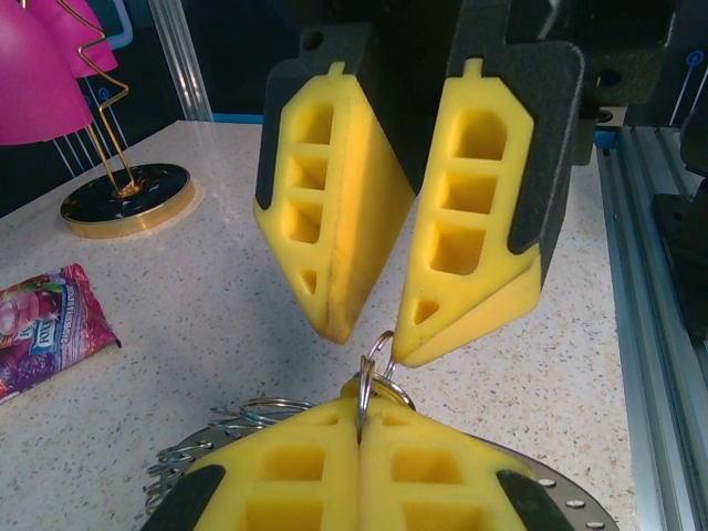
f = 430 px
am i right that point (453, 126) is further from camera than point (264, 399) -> No
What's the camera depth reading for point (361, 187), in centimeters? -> 10.6 centimeters
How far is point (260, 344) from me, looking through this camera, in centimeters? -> 33.7 centimeters
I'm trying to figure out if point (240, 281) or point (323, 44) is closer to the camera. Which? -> Point (323, 44)
